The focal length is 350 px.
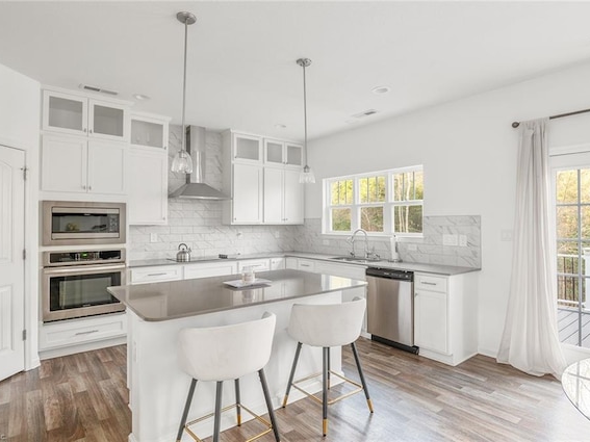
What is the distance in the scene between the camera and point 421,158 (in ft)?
13.8

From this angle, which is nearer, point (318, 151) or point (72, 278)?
point (72, 278)

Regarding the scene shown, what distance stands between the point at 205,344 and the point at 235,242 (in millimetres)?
3750

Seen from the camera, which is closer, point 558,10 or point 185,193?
point 558,10

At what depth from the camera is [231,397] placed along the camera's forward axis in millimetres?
2377

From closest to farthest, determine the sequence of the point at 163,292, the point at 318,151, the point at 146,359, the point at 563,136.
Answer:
the point at 146,359 < the point at 163,292 < the point at 563,136 < the point at 318,151

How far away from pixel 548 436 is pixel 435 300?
1407 mm

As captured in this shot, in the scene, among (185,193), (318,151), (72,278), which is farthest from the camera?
(318,151)

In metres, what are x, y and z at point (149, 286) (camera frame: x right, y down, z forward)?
(-1.07, 0.48, 2.61)

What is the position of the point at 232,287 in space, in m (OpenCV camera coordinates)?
(-0.45, 0.49, 2.58)

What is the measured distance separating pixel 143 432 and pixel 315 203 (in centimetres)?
421

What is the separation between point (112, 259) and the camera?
3.89m

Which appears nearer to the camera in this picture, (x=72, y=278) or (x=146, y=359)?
(x=146, y=359)

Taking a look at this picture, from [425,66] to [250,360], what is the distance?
8.89 feet

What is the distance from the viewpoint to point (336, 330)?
230 centimetres

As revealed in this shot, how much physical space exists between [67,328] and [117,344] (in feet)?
1.88

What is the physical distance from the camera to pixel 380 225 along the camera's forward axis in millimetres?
4877

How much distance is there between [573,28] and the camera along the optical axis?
2.39 metres

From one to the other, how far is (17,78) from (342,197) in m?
4.02

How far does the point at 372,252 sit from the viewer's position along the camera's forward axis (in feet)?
15.8

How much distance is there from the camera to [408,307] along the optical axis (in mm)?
3665

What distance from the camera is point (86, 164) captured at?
3758mm

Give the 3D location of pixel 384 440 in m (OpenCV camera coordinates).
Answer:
(0.56, 1.36, 2.17)
